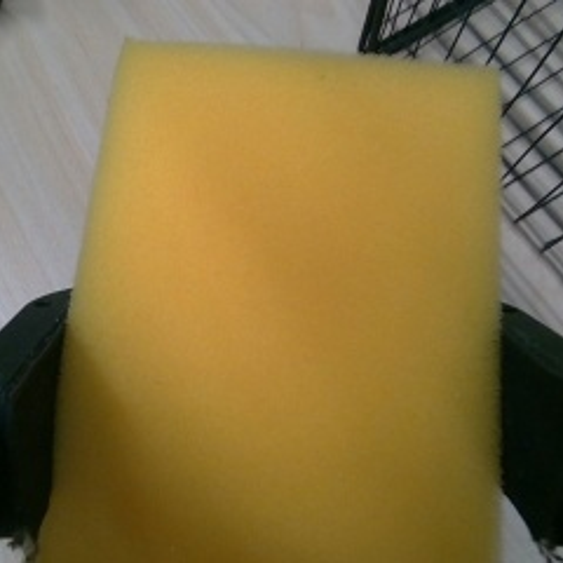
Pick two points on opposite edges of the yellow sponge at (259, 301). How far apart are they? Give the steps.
Physical span ~ 6.8 cm
Opposite edges: (71, 301), (498, 301)
Span in pixels = 498 - 71 = 427 px
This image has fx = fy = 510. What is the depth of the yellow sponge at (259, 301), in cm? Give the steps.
Distance = focal length * physical span / span in pixels = 510 * 6.8 / 427 = 8.1 cm
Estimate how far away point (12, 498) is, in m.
0.067
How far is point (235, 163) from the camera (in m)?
0.084
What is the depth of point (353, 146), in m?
0.084
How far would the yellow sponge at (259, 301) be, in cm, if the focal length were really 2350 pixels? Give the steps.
Distance = focal length * physical span / span in pixels = 2350 * 6.8 / 427 = 37.4 cm
